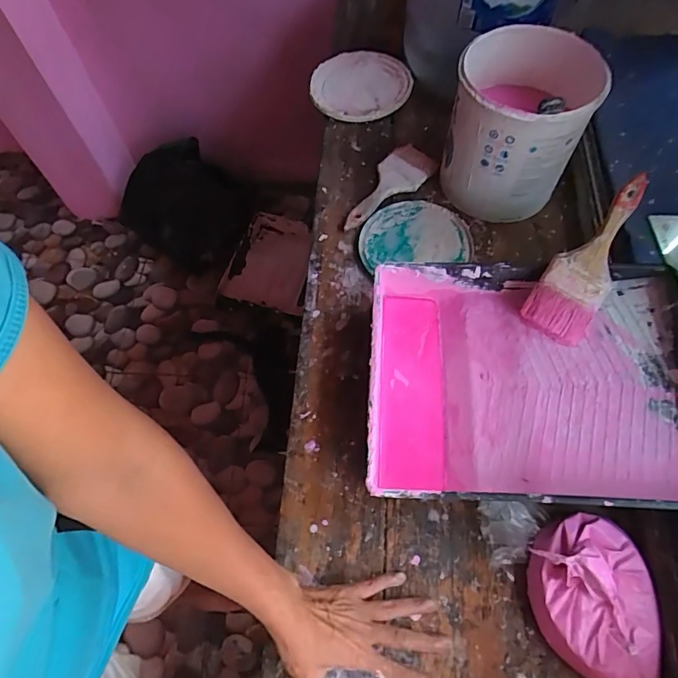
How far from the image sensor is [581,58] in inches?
24.92

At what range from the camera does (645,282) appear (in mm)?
570

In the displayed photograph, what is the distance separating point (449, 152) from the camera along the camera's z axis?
679mm

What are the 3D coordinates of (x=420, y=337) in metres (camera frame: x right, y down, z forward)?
(0.104, -0.002, 0.604)

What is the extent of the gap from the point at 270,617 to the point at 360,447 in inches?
8.15

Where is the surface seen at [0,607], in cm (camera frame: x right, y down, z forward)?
(-15.2, 12.1, 21.3)

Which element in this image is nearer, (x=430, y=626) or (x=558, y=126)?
(x=430, y=626)

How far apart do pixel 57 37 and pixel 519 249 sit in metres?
1.32

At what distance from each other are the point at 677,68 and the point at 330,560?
3.196ft

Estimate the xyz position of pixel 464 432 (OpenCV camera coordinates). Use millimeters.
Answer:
(142, 106, 539)

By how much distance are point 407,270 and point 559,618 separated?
1.304ft

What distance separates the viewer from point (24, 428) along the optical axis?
22.4 cm

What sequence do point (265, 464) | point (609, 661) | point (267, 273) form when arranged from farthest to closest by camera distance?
1. point (267, 273)
2. point (265, 464)
3. point (609, 661)

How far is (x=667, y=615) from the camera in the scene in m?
0.45

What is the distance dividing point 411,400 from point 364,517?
0.473 ft

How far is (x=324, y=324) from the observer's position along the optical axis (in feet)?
2.09

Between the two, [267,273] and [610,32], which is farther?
[267,273]

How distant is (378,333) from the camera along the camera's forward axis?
0.55m

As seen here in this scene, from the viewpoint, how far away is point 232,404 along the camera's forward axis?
53.19 inches

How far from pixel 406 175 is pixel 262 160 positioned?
94.0 cm

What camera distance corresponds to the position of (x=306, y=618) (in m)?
0.42

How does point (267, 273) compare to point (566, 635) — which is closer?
point (566, 635)

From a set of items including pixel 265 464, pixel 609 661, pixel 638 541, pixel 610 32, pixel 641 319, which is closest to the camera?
pixel 609 661
